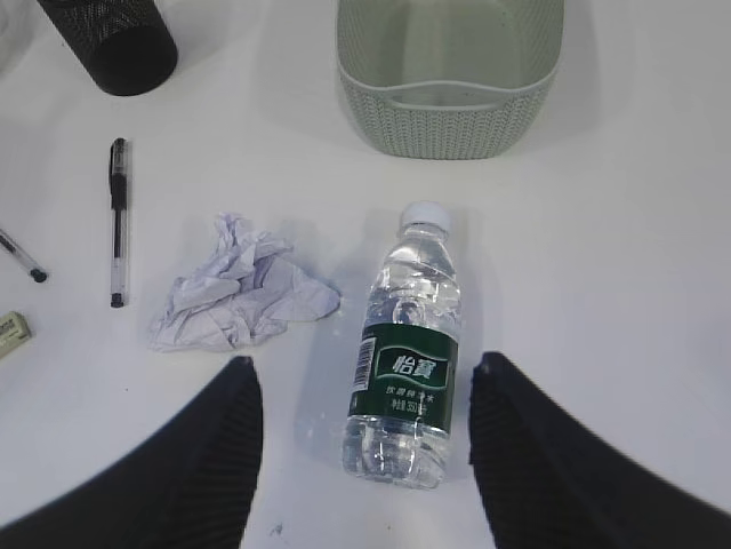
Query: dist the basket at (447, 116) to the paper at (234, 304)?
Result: 7.4 inches
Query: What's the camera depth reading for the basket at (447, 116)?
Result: 14.7 inches
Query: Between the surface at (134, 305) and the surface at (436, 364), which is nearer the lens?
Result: The surface at (436, 364)
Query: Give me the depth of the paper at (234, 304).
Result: 14.6 inches
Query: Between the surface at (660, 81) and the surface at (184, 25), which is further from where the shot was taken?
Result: The surface at (184, 25)
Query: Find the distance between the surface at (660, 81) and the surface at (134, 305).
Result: 17.5 inches
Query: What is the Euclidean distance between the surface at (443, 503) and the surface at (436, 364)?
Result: 3.4 inches
